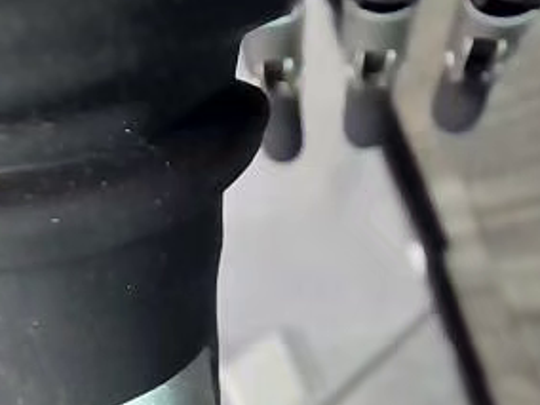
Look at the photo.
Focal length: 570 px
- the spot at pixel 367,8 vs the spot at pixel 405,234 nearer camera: the spot at pixel 367,8
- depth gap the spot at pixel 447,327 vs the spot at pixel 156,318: 73.2 cm
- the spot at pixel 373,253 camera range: 72.0 cm
